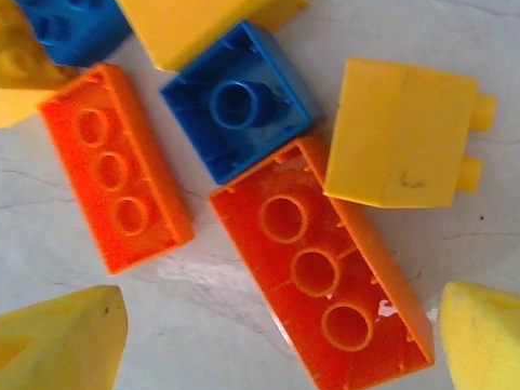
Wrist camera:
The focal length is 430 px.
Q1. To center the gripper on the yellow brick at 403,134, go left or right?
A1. Pretty sure it's right.

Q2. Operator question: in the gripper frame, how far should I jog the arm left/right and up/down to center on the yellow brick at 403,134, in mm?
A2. Move the gripper 26 mm right and 34 mm up.

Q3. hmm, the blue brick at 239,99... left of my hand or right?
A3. I'd say left.

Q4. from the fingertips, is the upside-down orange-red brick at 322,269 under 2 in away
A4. Yes.

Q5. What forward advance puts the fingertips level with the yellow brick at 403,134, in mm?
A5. Looks like 16 mm.

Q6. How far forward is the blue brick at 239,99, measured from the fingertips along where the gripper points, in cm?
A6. 4.2 cm along the approach axis.

